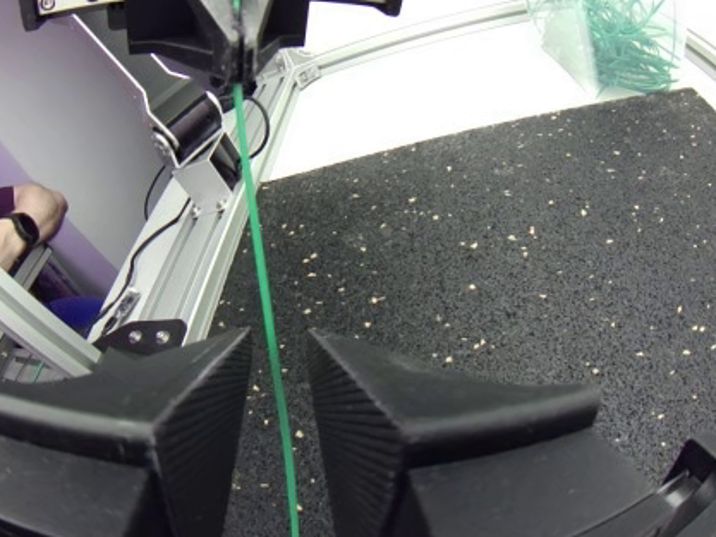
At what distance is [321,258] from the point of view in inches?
14.02

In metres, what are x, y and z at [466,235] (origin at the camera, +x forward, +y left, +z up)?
(0.315, -0.090, 0.025)

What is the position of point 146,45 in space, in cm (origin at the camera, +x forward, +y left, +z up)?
(10.9, 7.4, 8.1)

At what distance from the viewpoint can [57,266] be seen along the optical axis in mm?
1168

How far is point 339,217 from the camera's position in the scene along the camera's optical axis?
0.384m

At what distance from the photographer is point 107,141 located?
4.183 feet

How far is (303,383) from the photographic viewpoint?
278 millimetres

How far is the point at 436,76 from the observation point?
0.534 metres

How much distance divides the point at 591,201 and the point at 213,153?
1.288ft

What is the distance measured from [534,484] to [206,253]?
0.389 metres

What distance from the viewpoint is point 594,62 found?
0.327m

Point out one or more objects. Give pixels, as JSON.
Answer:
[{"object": "transparent bin", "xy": [612, 30]}]

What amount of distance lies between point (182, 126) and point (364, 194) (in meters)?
0.207

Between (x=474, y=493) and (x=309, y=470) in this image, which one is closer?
(x=474, y=493)

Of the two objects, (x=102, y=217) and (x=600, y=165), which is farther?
(x=102, y=217)

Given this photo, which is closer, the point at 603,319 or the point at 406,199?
the point at 603,319

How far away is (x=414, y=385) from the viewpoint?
0.218ft

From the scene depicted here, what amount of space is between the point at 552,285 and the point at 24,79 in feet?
5.139
